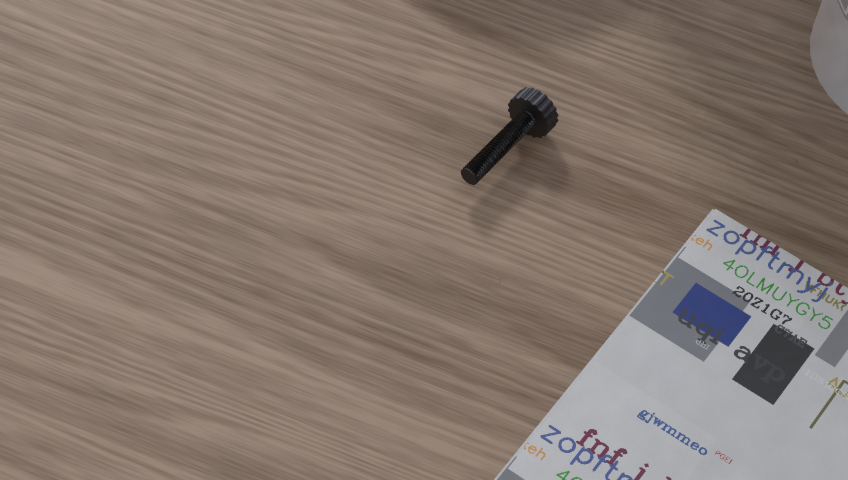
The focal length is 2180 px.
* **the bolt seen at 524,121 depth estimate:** 83.2 centimeters
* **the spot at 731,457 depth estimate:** 75.1 centimeters
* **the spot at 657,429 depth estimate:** 75.5 centimeters
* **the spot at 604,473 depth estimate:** 74.3 centimeters
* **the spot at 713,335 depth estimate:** 78.0 centimeters
